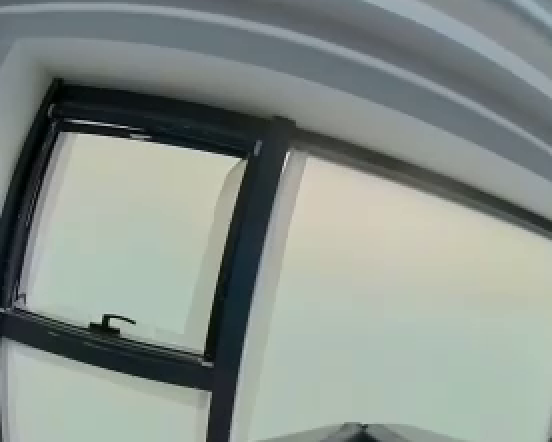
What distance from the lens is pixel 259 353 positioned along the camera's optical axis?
989 millimetres

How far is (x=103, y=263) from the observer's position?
41.03 inches

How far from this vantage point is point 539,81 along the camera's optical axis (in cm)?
70.7

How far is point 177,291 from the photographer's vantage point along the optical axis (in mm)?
1029

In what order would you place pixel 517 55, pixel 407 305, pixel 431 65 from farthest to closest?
1. pixel 407 305
2. pixel 431 65
3. pixel 517 55

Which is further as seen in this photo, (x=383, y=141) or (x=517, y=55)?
(x=383, y=141)

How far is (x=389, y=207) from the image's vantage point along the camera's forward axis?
110.9cm

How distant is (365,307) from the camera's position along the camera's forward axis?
102.8 centimetres

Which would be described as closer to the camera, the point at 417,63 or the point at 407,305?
the point at 417,63

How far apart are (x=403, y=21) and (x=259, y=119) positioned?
566 millimetres

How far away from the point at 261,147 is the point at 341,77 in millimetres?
349

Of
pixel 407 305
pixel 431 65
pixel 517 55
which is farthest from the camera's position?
pixel 407 305

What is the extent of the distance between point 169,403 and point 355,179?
1043 mm

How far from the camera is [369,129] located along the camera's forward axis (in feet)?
3.19

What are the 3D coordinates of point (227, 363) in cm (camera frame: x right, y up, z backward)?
(-16.8, -43.2, -88.7)

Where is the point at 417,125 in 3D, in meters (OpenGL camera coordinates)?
(0.412, 0.308, -0.852)

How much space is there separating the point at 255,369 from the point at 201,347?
200mm

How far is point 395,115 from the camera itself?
0.85 meters

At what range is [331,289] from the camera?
1.04 meters

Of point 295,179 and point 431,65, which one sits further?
point 295,179

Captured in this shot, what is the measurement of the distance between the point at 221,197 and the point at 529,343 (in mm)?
1491

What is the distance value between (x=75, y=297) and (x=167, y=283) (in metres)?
0.35

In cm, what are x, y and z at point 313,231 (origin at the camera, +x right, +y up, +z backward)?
(13.0, -3.4, -108.3)
